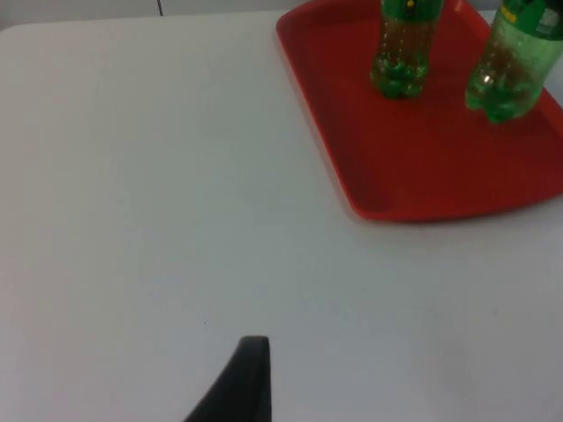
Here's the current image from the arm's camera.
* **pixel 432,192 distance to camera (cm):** 52.5
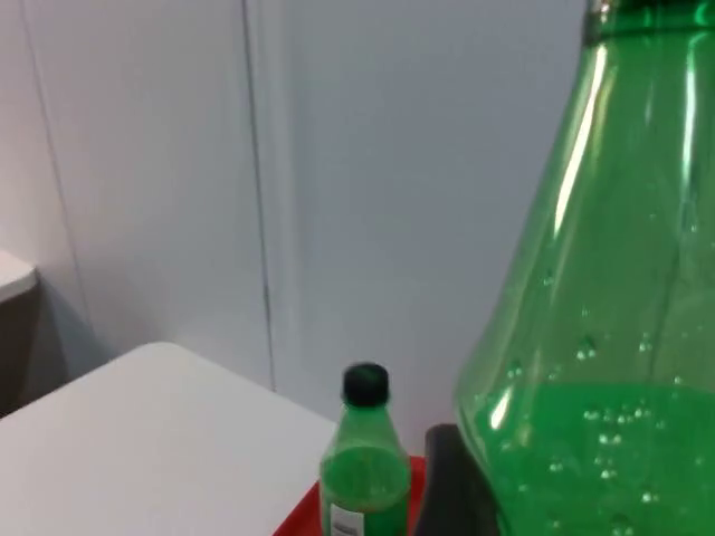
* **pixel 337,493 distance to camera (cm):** 44.8
